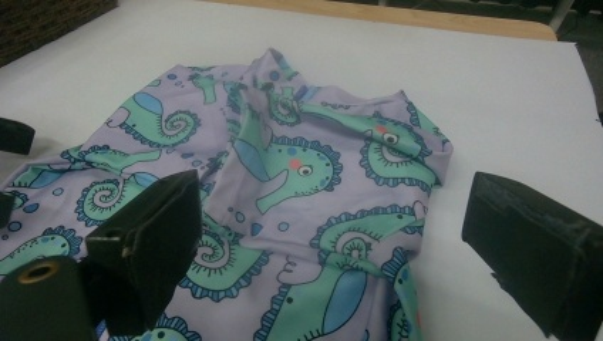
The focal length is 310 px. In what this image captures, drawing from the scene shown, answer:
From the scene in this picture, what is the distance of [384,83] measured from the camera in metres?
0.277

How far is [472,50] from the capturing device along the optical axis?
1.011ft

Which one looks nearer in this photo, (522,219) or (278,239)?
(522,219)

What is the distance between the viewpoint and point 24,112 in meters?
0.279

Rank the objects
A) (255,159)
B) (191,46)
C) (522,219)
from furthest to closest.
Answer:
1. (191,46)
2. (255,159)
3. (522,219)

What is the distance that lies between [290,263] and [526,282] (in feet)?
0.363

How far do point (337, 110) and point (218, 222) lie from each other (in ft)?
0.401

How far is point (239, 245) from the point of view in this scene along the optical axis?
17.0cm

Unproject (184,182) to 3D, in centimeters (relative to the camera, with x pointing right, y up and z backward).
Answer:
(-3.1, -0.3, -8.2)

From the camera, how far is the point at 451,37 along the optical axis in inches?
12.96

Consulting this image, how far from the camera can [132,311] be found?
0.062 m

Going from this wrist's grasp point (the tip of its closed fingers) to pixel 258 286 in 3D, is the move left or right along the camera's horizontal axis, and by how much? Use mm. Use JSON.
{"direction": "left", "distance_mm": 30}

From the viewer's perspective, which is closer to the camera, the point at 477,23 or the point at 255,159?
the point at 255,159

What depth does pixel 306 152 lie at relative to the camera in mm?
207

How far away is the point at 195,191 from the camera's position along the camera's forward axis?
0.085 m

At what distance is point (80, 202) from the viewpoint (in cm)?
20.3

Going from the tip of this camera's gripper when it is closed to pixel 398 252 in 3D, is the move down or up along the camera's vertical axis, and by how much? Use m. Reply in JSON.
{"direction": "down", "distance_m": 0.031}

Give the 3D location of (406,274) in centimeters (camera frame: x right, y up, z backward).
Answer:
(4.7, -4.7, -13.7)

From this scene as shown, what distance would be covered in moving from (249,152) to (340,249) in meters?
0.076

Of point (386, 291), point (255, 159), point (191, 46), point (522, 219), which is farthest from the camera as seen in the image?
point (191, 46)

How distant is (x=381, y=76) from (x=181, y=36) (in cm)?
24.1

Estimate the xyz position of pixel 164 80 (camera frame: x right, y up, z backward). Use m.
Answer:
(-0.124, 0.082, -0.280)

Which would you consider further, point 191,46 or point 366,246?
point 191,46

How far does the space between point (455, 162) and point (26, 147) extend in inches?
12.31

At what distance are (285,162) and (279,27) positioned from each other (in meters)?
0.231

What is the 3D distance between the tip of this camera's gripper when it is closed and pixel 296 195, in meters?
0.079

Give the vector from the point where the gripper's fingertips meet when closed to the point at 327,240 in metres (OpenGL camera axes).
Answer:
(0.006, -0.031, -0.053)
